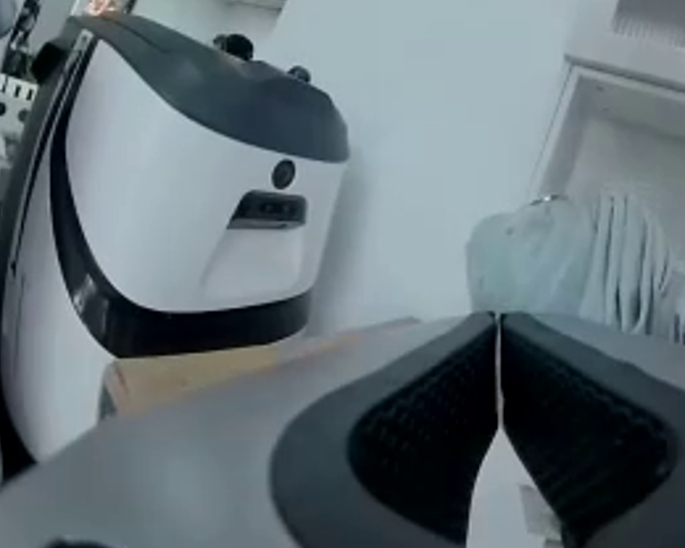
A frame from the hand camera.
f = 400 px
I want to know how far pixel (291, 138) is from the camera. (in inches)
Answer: about 26.6 inches
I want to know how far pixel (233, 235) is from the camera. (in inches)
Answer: about 27.4 inches
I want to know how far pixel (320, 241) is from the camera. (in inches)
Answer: about 34.2 inches
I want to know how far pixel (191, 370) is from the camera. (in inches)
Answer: about 21.4 inches
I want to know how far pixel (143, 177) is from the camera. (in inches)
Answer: about 22.9 inches
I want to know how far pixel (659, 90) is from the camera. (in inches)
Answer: about 15.6 inches
